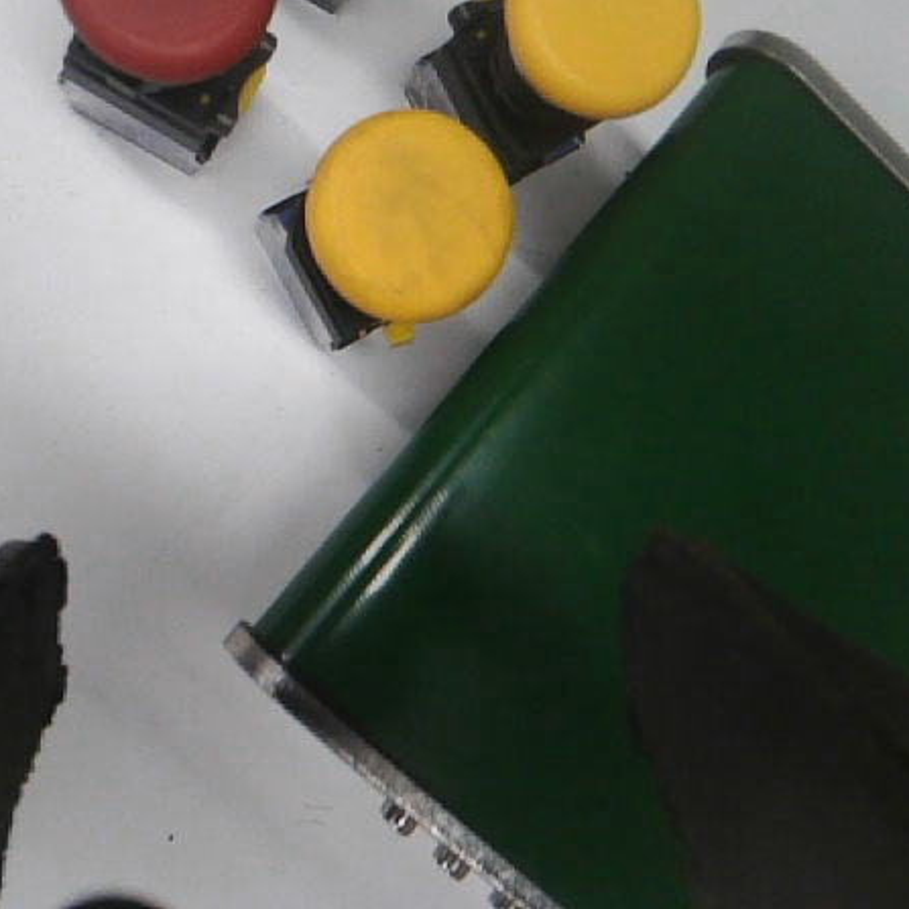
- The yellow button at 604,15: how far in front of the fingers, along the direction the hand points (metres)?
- Approx. 0.103 m.
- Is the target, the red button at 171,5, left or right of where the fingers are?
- left
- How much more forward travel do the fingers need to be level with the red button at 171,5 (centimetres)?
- Roughly 8.7 cm.
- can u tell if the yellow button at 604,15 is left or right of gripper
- Should be right.
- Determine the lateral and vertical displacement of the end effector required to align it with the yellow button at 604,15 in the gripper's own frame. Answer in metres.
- It's 0.049 m to the right and 0.069 m up.
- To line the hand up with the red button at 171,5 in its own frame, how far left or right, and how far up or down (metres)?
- To line the gripper up with the red button at 171,5 in its own frame, it should move 0.029 m to the left and 0.071 m up.
